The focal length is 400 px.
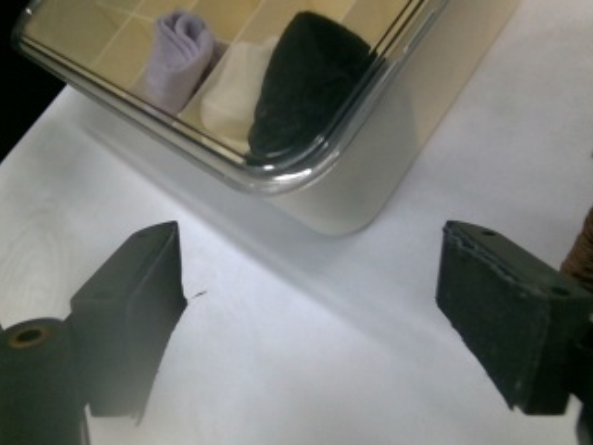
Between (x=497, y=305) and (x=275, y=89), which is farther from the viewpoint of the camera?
(x=275, y=89)

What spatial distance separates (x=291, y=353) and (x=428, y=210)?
9.7 centimetres

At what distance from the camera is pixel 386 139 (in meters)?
0.172

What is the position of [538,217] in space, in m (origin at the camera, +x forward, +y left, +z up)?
(0.181, -0.106, 0.002)

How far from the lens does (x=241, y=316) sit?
0.708 feet

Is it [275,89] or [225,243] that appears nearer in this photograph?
[275,89]

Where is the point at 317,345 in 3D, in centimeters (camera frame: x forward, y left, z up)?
(19.5, -1.0, -5.9)

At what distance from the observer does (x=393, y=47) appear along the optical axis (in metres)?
0.145

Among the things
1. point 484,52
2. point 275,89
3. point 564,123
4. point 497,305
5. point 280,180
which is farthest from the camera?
point 484,52

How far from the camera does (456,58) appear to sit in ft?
0.624

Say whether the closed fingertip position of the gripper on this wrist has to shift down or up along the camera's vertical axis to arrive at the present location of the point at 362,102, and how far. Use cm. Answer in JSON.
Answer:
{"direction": "up", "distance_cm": 4.8}

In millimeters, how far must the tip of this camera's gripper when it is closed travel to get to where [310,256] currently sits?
102

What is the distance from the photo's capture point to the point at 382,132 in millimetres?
167

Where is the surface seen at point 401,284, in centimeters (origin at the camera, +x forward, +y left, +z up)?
(19.1, -4.9, -2.9)

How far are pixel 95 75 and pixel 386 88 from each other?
17.1cm

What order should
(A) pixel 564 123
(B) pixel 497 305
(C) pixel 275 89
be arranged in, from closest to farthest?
(B) pixel 497 305, (C) pixel 275 89, (A) pixel 564 123

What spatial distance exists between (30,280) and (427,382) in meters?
0.285

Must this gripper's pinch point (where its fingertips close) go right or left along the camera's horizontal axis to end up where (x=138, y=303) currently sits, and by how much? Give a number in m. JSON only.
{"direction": "left", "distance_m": 0.031}

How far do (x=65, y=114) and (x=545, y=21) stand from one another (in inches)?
14.67

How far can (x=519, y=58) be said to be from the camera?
0.213m

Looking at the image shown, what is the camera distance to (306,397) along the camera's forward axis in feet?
0.615

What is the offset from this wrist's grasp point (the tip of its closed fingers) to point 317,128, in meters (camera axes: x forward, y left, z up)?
(0.028, -0.004, 0.039)

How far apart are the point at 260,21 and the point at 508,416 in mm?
230

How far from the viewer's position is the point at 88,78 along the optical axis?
225 mm

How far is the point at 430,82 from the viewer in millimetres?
180

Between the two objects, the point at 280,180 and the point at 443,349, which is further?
the point at 443,349

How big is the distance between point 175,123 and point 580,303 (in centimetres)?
16.0
